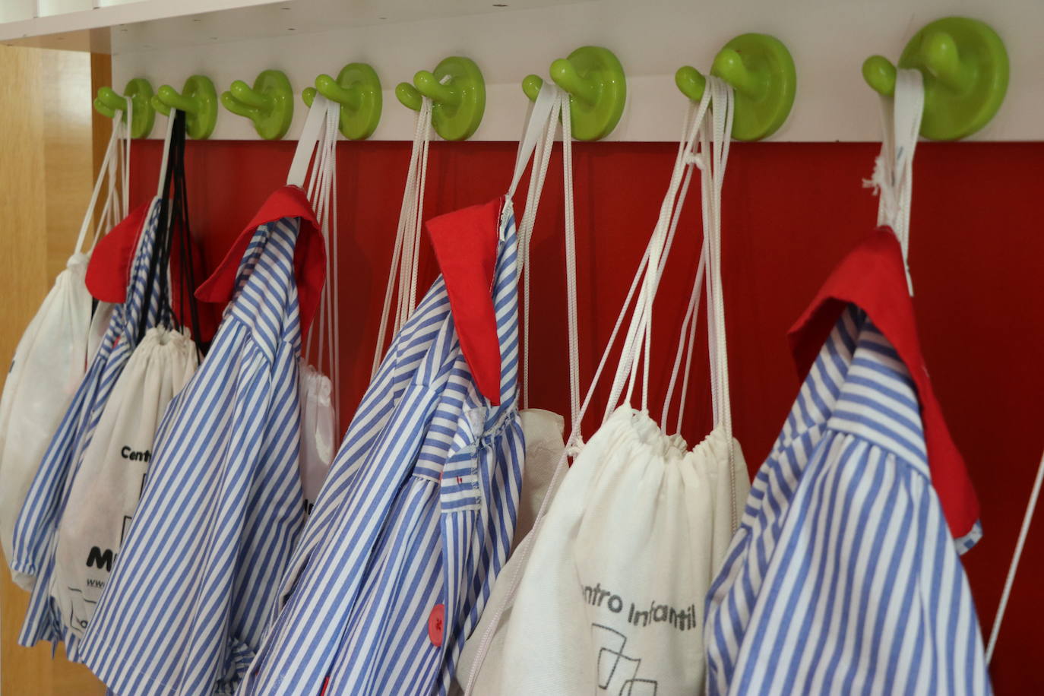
Compare the depth of the blue and white striped smock at [74, 449] and the row of green hooks; which is closer to the camera? Answer: the row of green hooks
Tell me the distance from the viewpoint to the white cord loop at [539, 172]. Report lengths in feet. A rough figure will do. Answer: roughly 4 feet
